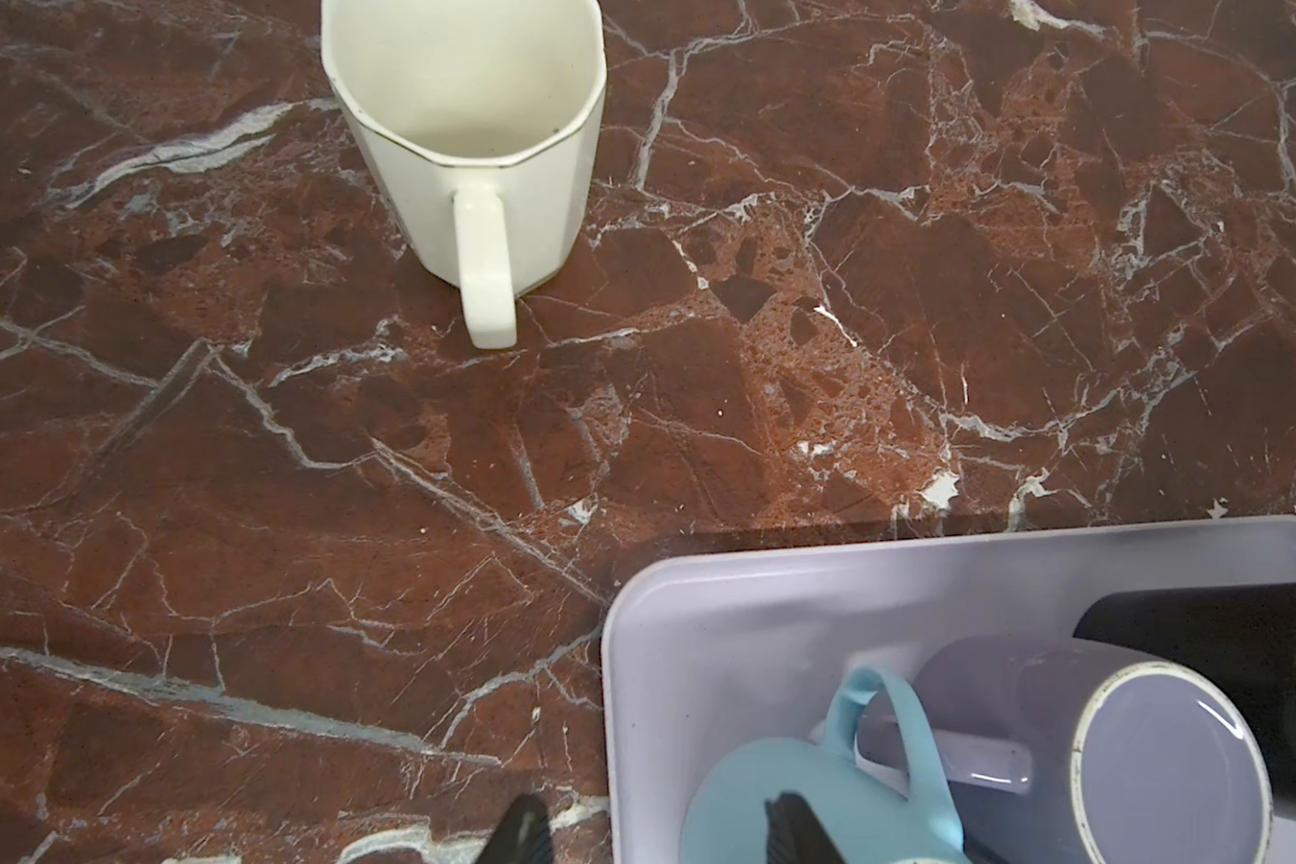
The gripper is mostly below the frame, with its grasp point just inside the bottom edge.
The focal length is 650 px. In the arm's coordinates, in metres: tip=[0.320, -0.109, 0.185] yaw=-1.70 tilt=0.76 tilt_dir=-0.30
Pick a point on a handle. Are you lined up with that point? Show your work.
Handle: pixel (486, 289)
Going straight down, the gripper lands at: (583, 726)
Error right in the picture ≈ -0.038 m
Error up in the picture ≈ 0.122 m
Picture right, in the arm's axes = (cos(yaw), sin(yaw)) = (cos(-1.70), sin(-1.70)) = (-0.129, -0.992)
Picture up, in the arm's axes = (-sin(yaw), cos(yaw)) = (0.992, -0.129)
Move = error right × picture right + error up × picture up = -0.038 × (-0.129, -0.992) + 0.122 × (0.992, -0.129) = (0.126, 0.022) m
Goal = tip + move = (0.320, -0.109) + (0.126, 0.022) = (0.446, -0.087) m
Distance to move = √(0.126² + 0.022²) = 0.128 m
Lined up (within 0.02 m)? 0.128 ≥ 0.02, so no
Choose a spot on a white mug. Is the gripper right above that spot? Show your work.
White mug: pixel (461, 13)
Going straight down, the gripper lands at: (583, 726)
Error right in the picture ≈ -0.054 m
Error up in the picture ≈ 0.229 m
Picture right, in the arm's axes = (cos(yaw), sin(yaw)) = (cos(-1.70), sin(-1.70)) = (-0.129, -0.992)
Picture up, in the arm's axes = (-sin(yaw), cos(yaw)) = (0.992, -0.129)
Move = error right × picture right + error up × picture up = -0.054 × (-0.129, -0.992) + 0.229 × (0.992, -0.129) = (0.234, 0.024) m
Goal = tip + move = (0.320, -0.109) + (0.234, 0.024) = (0.554, -0.085) m
Distance to move = √(0.234² + 0.024²) = 0.235 m
Lined up (within 0.02 m)? 0.235 ≥ 0.02, so no
